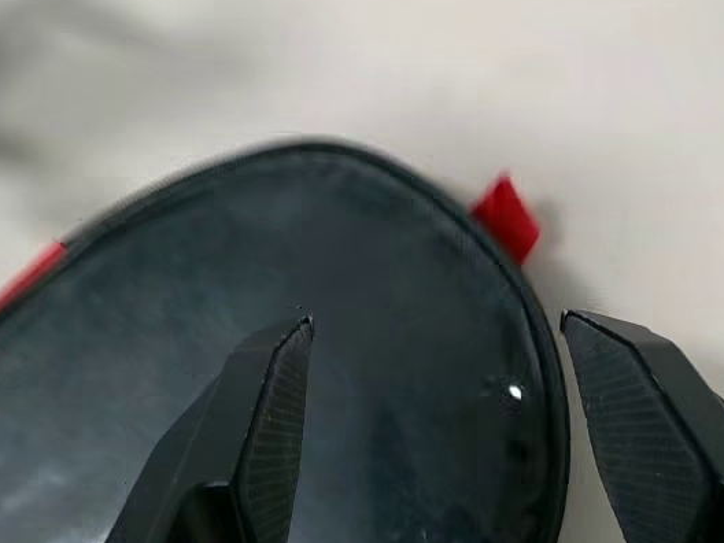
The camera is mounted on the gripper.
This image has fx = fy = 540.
Operator: between the surface at [45, 281] and the surface at [566, 407] which is further from camera
Options: the surface at [45, 281] | the surface at [566, 407]
Robot: the surface at [45, 281]
Operator: How much is the distance from the surface at [566, 407] to the surface at [239, 173]?
Options: 12.2cm | 3.0cm | 24.5cm | 6.0cm
Robot: 12.2cm
Operator: In the actual world, the surface at [22, 332] is how far from the surface at [495, 350]?
Options: 6.9cm | 14.4cm
Robot: 14.4cm
Operator: depth check: the surface at [17, 291] beyond the surface at [498, 280]?
Options: No | Yes
Robot: Yes
Operator: Please tell me the depth of the surface at [22, 332] as seen from the camera.
Options: 29.8cm | 16.8cm
Robot: 16.8cm
